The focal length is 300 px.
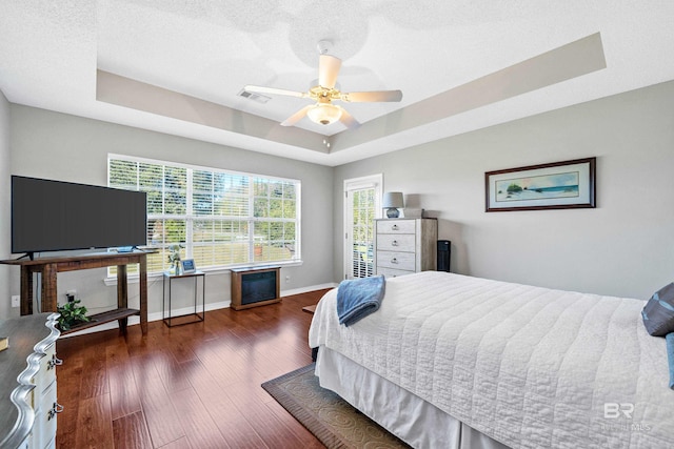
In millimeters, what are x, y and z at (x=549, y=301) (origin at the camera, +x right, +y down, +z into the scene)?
(1430, 518, 2012)

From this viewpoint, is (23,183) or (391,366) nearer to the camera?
(391,366)

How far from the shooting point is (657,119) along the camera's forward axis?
2.58 meters

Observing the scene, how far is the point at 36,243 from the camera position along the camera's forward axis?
2633 mm

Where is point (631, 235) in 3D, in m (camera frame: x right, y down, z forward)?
(2.67, 0.10, 2.71)

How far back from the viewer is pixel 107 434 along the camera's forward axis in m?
1.76

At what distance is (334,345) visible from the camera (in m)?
2.05

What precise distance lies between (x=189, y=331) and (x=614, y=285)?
4412 millimetres

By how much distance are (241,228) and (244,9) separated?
317 cm

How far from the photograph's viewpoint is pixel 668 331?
1.29 m

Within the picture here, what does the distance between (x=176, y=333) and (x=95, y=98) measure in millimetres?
2561

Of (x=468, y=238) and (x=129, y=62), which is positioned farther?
(x=468, y=238)

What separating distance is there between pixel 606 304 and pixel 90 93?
14.7 ft

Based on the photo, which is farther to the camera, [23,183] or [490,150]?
[490,150]

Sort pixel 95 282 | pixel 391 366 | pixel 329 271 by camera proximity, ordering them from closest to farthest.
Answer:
pixel 391 366, pixel 95 282, pixel 329 271

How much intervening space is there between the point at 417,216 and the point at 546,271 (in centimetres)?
161

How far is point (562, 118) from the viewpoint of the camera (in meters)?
3.07

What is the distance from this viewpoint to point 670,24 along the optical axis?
6.08 ft

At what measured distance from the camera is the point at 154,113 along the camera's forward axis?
10.6 ft

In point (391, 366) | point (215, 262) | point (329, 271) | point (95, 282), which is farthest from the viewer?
point (329, 271)

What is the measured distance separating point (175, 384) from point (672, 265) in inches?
165

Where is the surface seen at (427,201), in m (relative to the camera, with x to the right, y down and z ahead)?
(1.30, -0.34, 4.32)

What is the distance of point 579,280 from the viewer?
299cm
